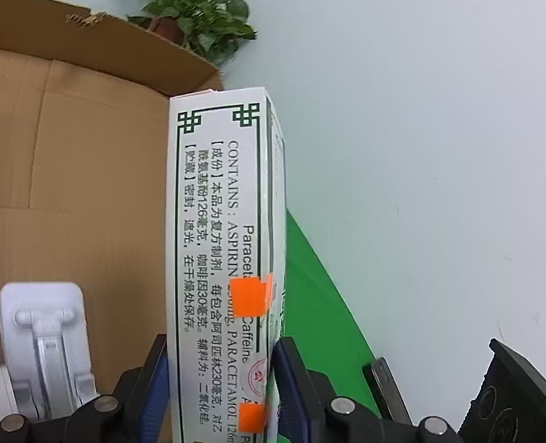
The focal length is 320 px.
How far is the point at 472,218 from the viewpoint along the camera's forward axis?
0.505 m

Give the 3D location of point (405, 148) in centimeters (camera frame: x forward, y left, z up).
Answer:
(60.2, -27.0, 15.1)

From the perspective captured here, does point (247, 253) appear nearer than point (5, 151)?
Yes

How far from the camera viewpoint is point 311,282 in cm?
57.7

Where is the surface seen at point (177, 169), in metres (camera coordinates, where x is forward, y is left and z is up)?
(0.109, 0.033, 0.019)

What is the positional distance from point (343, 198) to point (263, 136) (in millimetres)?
594

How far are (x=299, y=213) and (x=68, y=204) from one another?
56.7cm

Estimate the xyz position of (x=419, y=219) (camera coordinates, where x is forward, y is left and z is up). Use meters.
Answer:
(0.569, -0.282, 0.010)

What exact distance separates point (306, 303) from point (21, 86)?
0.496m

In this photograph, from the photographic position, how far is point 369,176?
0.647m

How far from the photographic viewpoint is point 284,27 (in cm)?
85.4

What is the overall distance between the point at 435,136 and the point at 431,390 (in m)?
0.483

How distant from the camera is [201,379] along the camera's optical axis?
0.336ft

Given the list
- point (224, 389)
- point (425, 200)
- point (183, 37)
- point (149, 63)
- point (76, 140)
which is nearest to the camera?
point (224, 389)

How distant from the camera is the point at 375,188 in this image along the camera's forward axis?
63.5cm

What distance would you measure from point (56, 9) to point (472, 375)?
0.784 meters

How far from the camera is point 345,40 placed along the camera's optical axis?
71.5 cm

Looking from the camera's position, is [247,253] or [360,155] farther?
[360,155]

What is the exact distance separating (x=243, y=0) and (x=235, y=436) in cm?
121.4

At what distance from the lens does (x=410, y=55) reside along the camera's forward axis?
604 mm

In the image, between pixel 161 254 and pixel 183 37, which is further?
pixel 183 37

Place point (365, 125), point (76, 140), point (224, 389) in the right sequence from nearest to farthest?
point (224, 389) < point (76, 140) < point (365, 125)

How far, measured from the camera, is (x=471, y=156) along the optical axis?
51.4 cm
